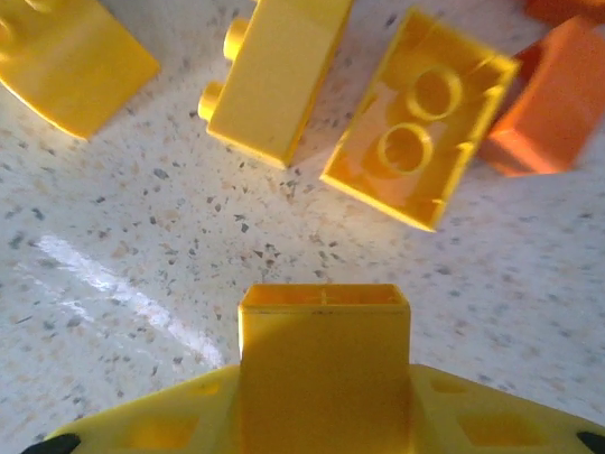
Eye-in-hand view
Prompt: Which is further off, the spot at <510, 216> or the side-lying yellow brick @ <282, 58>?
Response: the spot at <510, 216>

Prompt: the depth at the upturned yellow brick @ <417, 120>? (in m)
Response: about 0.111 meters

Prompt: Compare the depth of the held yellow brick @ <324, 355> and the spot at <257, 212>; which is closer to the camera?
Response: the held yellow brick @ <324, 355>

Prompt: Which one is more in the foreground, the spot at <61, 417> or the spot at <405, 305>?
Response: the spot at <405, 305>

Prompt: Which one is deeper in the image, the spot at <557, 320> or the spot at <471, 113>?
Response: the spot at <557, 320>

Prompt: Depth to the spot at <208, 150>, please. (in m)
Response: about 0.131 meters

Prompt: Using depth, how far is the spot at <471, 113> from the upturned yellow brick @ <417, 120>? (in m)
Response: about 0.014 meters

